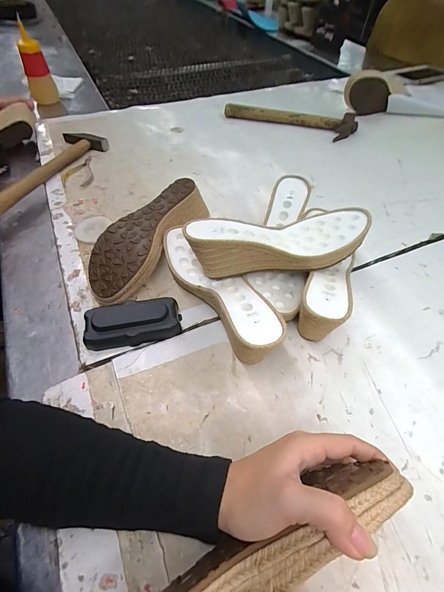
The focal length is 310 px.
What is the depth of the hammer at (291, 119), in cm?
69.0
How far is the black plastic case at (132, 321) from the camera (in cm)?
35.9
